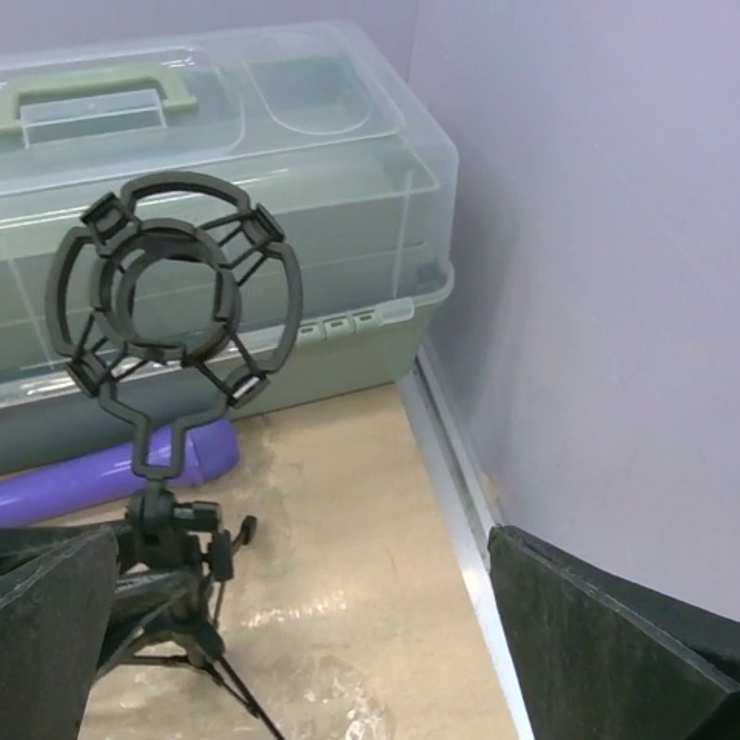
Euclidean distance to the gripper's fingertips: which is smaller, that of the purple microphone or that of the round-based black mic holder at x=134, y=242? Name the object.
Answer: round-based black mic holder
What sideways direction in this view does the handle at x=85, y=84 need to be moved for it to be in line with the gripper?
Answer: right
To be at the handle, must the round-based black mic holder at x=134, y=242 go farther from the camera or closer to it?
Answer: farther
To place the round-based black mic holder at x=134, y=242 at the handle, would a person move it down or up in the picture?
Answer: up
